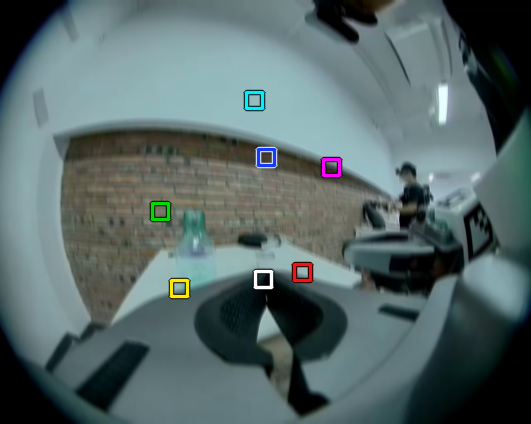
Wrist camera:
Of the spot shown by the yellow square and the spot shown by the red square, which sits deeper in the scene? spot shown by the red square
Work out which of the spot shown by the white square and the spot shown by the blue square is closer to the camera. spot shown by the white square
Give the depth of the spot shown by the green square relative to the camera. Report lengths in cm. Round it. 58
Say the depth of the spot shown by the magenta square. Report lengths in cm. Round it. 121
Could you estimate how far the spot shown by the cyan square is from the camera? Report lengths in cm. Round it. 64
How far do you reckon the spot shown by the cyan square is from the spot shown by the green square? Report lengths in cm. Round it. 87
